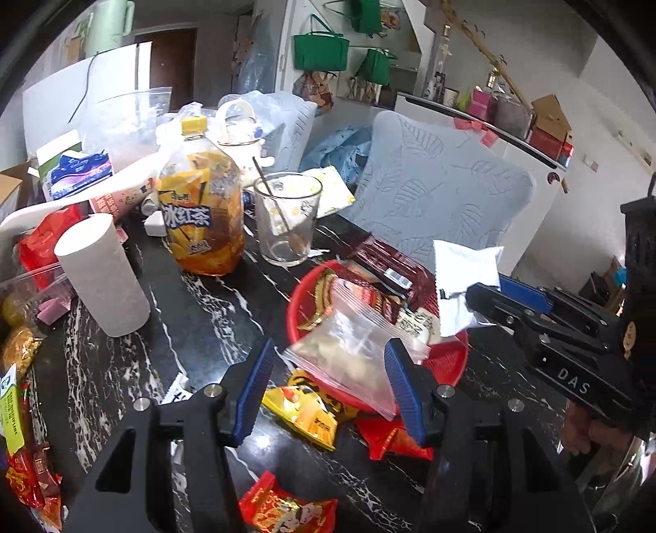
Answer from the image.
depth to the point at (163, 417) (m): 0.061
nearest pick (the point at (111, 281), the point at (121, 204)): point at (111, 281)
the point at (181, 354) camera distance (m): 0.225
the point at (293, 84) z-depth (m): 1.491
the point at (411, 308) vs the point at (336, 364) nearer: point at (336, 364)
